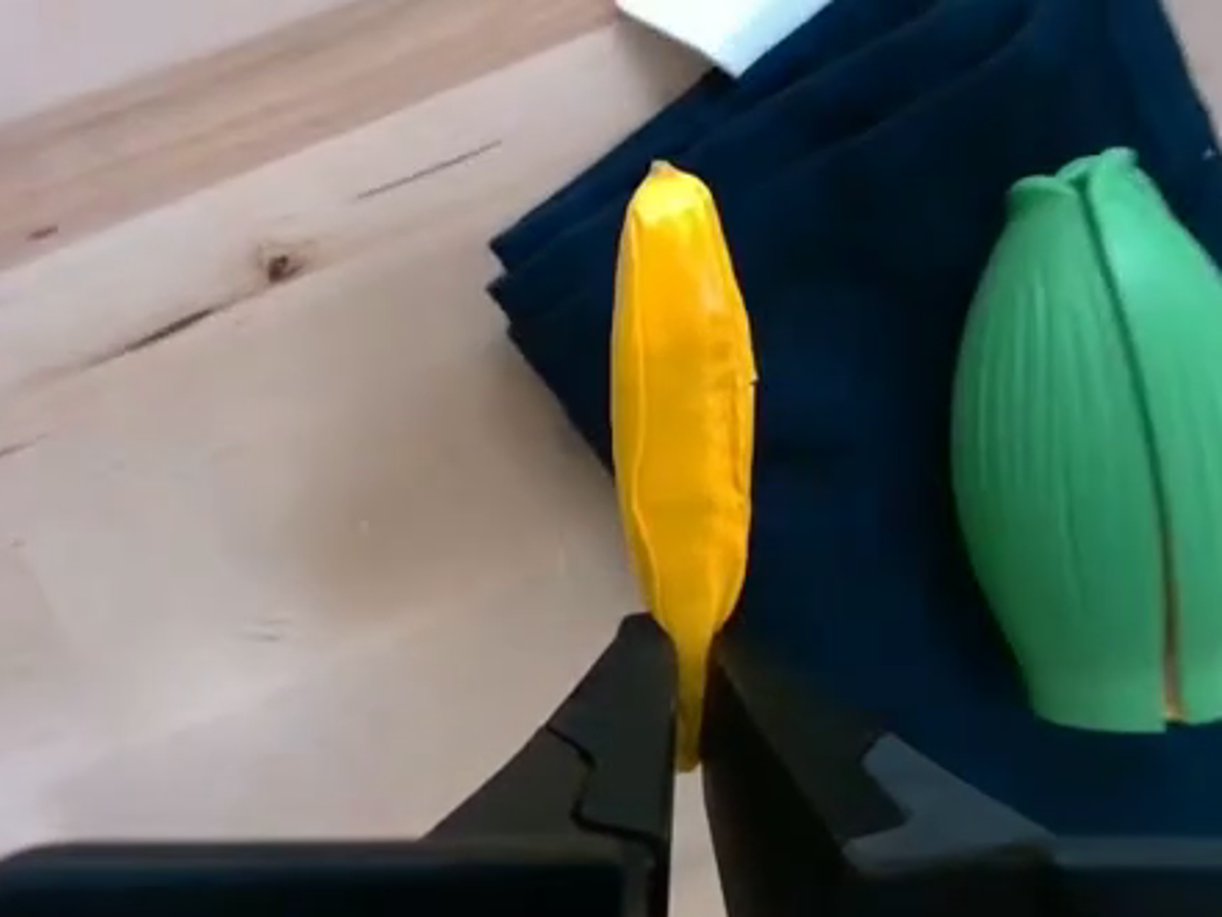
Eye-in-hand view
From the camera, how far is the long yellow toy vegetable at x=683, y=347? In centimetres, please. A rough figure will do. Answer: It's roughly 10cm from the lens.
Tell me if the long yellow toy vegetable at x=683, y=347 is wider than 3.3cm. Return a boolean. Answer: false
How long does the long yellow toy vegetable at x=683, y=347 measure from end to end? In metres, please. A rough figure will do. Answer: 0.06m, roughly.
